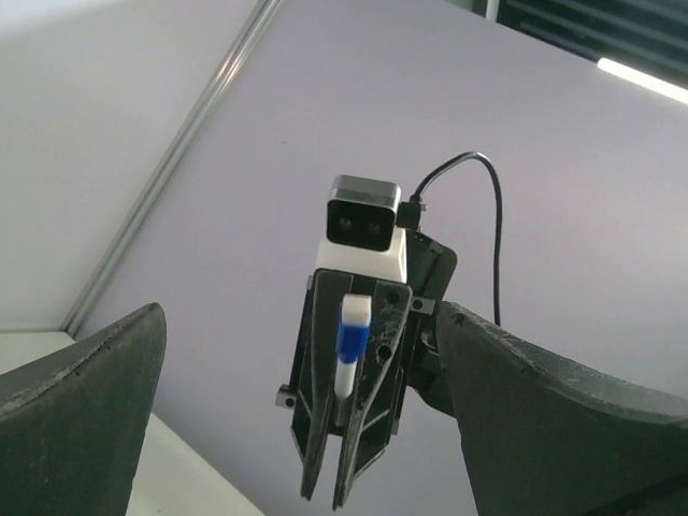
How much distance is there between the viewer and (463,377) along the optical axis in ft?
0.419

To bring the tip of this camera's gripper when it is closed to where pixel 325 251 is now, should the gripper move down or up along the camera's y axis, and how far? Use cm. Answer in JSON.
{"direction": "up", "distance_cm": 2.3}

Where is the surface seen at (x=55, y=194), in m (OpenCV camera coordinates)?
(-0.486, -0.108, 0.734)

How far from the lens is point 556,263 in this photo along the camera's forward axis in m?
0.779

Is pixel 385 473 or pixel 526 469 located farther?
pixel 385 473

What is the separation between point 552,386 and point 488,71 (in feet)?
2.826

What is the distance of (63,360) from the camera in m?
0.092

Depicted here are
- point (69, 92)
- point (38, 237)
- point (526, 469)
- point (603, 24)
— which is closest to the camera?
point (526, 469)

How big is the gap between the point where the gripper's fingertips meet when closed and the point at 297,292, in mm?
711

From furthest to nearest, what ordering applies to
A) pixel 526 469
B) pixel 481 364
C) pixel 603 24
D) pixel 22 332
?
pixel 603 24 > pixel 22 332 > pixel 481 364 > pixel 526 469

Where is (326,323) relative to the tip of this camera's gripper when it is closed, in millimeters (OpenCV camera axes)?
(3, 19, 120)

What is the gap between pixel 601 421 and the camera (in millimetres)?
70

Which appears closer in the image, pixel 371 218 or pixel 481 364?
pixel 481 364

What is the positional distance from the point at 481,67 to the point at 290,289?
526mm

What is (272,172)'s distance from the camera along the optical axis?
89.4 cm

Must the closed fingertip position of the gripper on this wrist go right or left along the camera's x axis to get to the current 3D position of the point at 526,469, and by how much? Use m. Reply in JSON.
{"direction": "right", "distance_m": 0.050}

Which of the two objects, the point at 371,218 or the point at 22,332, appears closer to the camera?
the point at 371,218

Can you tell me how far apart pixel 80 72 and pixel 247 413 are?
2.087 feet

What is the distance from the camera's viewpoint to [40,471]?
0.245ft

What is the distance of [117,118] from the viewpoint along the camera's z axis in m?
0.770

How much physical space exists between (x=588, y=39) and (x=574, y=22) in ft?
0.375

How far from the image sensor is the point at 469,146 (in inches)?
32.70

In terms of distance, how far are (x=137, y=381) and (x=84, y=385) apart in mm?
30

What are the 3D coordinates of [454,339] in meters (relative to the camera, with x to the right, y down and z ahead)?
(0.031, 0.023, 0.136)

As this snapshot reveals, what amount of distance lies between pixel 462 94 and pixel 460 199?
0.193m

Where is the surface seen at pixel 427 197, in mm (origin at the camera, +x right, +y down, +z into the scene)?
(145, -107, 833)

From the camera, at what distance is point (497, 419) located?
10.6cm
